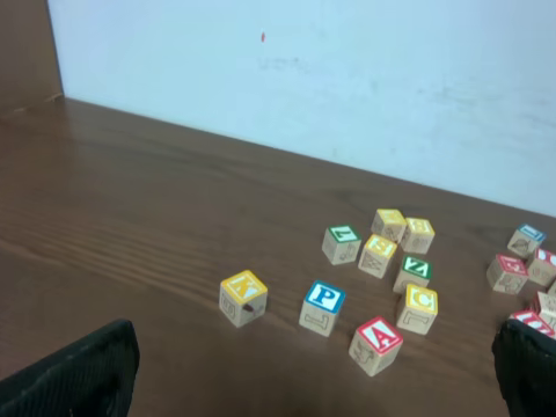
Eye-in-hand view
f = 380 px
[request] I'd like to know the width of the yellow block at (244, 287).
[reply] About 2.7 centimeters
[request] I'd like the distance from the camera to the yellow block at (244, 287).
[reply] About 32.1 centimeters
